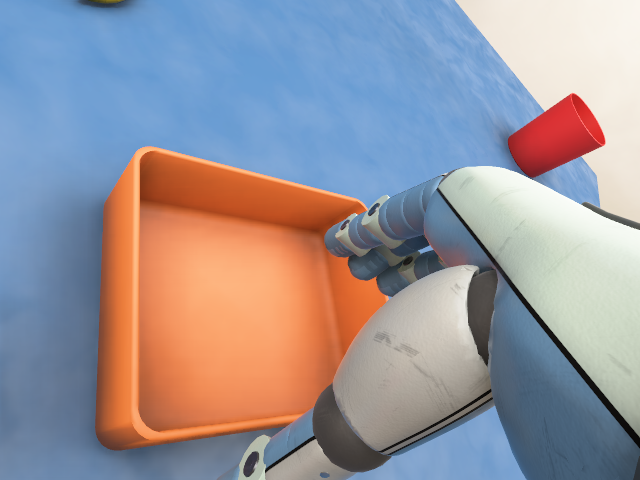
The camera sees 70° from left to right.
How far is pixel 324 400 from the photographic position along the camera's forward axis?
0.313ft

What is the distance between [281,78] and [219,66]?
0.185 feet

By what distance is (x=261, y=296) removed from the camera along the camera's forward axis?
0.851 feet

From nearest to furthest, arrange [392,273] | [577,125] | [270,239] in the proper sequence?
[392,273] → [270,239] → [577,125]

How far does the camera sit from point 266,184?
0.238 m

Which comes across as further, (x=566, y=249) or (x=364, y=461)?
(x=364, y=461)

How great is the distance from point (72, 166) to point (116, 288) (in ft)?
0.263

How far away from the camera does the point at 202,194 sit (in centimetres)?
23.7

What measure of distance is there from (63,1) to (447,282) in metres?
0.288

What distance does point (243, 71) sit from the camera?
1.095 ft

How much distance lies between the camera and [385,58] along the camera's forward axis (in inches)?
19.13

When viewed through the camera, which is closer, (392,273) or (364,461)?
(364,461)

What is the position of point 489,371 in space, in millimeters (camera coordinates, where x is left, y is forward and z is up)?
(-26, 70, -20)

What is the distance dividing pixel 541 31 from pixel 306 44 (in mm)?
1518

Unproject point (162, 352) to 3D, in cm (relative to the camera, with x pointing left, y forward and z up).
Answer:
(7.4, 21.2, -5.3)

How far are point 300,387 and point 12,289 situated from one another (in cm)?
14.6

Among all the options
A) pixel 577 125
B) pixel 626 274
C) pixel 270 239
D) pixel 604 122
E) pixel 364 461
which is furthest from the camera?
pixel 604 122

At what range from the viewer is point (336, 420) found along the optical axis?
8.9 centimetres

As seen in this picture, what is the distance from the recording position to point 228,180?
22.9 cm

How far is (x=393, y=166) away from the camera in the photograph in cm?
40.8

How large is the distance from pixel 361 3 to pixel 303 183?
0.292 meters

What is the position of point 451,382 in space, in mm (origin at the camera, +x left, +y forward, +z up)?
(-21, 74, -23)

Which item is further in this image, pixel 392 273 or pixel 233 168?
pixel 233 168
